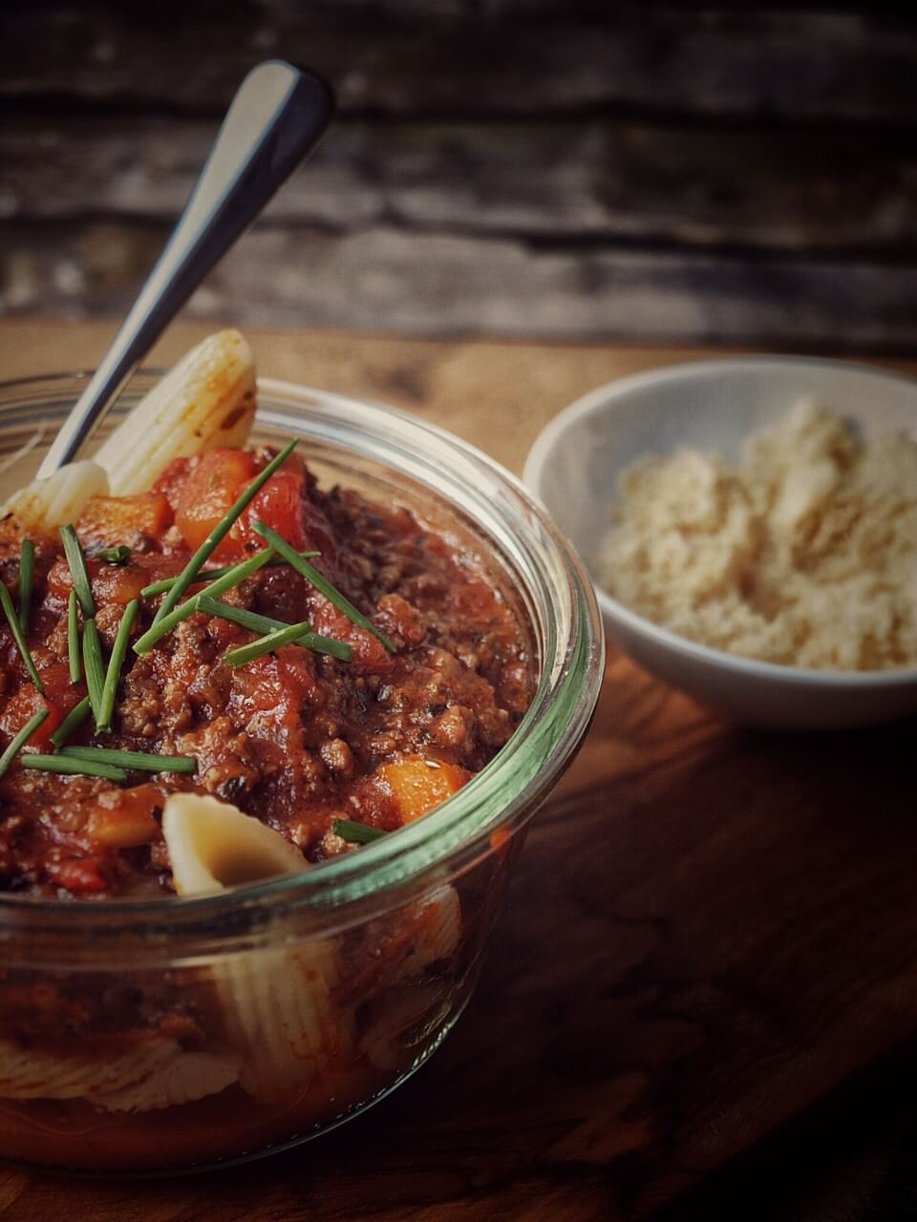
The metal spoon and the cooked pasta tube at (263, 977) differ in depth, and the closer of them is the cooked pasta tube.
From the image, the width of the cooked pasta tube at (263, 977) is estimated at 0.015 m.
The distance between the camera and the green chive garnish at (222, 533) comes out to 0.269 m.
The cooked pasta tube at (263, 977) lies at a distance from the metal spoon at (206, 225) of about 0.127 m.
